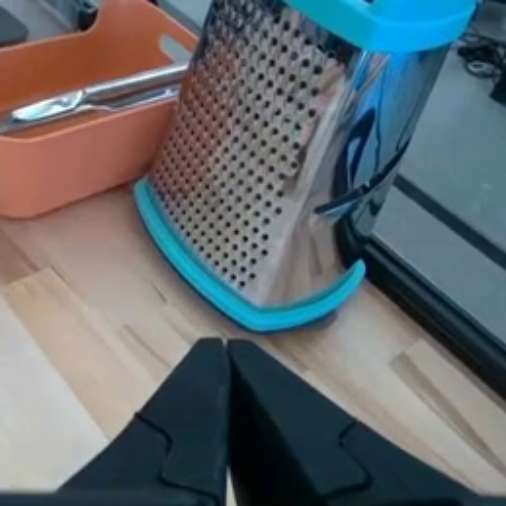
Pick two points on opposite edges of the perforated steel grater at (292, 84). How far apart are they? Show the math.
Physical span ≈ 12.5 cm
Edges: (196, 48), (412, 129)
Apparent span = √((412 - 196)² + (129 - 48)²) = 231 px
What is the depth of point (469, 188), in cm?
215.1
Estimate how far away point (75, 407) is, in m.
0.34
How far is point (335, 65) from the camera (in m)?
0.29
